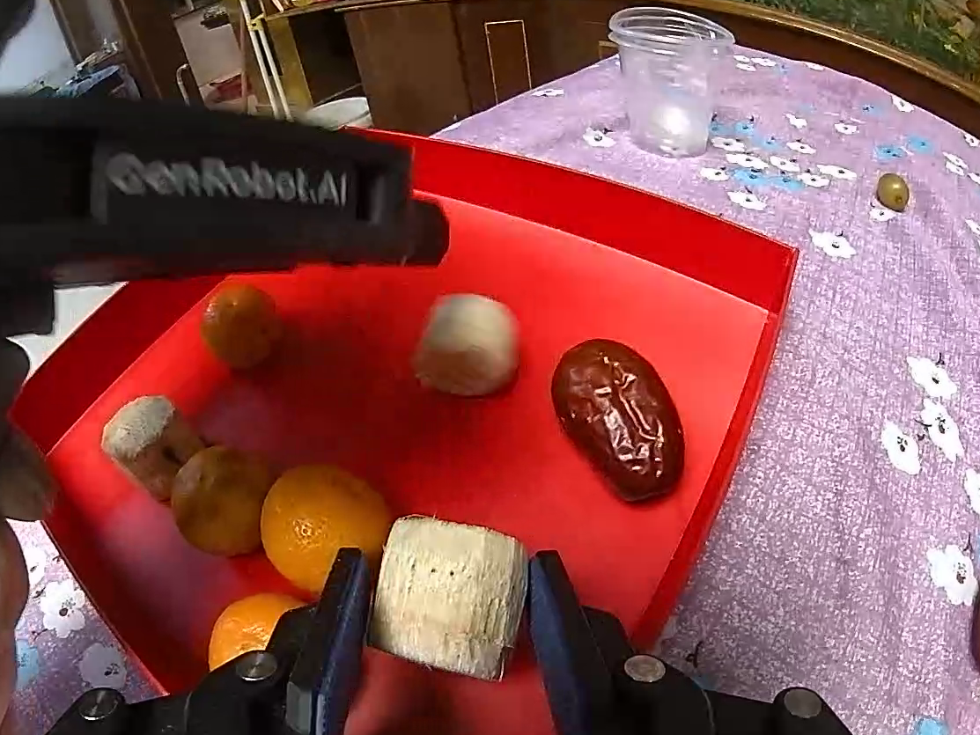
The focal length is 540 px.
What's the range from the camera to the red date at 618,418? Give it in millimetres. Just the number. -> 145
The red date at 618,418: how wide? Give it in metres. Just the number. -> 0.03
